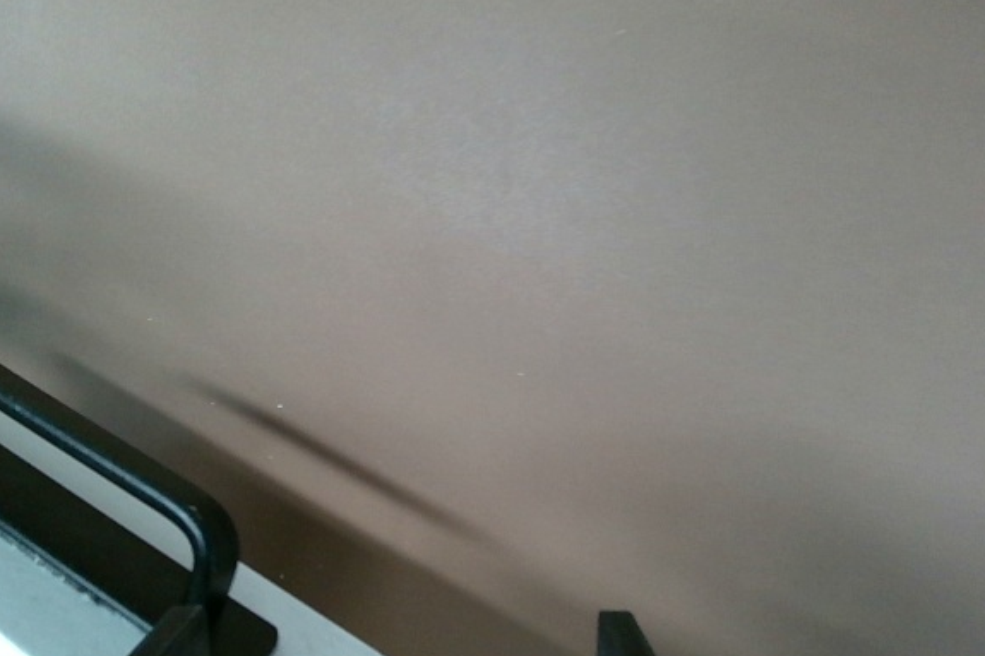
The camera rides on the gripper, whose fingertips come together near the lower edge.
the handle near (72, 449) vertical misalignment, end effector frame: up: 4 cm
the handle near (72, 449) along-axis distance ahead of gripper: 3 cm
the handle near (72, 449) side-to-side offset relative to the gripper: left: 10 cm
